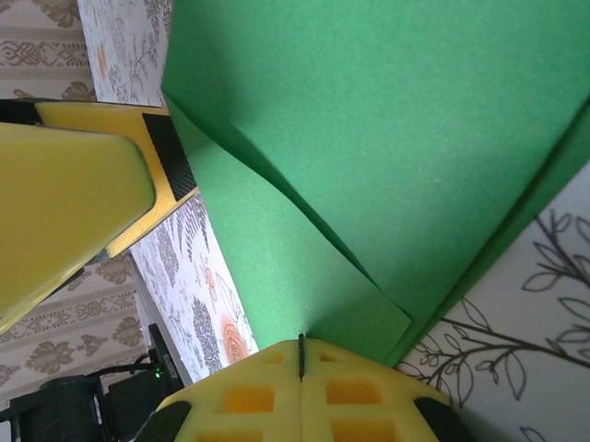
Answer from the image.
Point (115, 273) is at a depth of 66 cm.
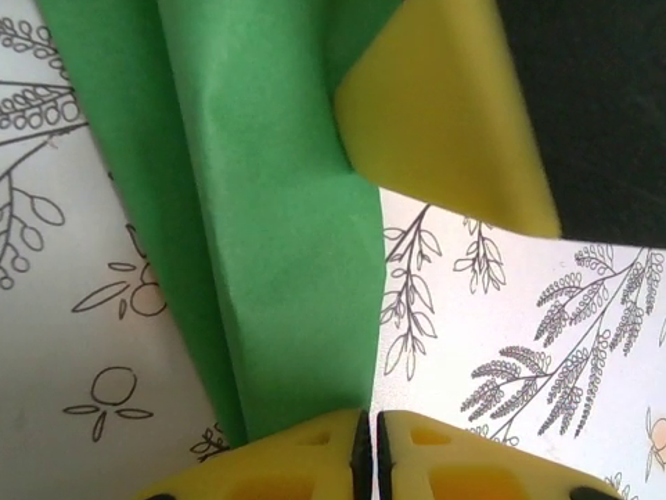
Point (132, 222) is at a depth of 8 cm.
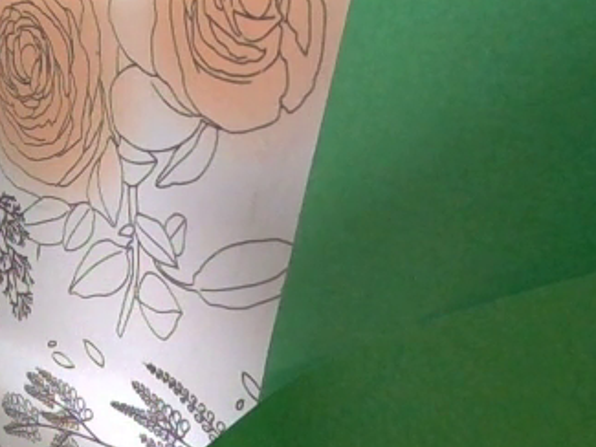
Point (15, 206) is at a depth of 12 cm.
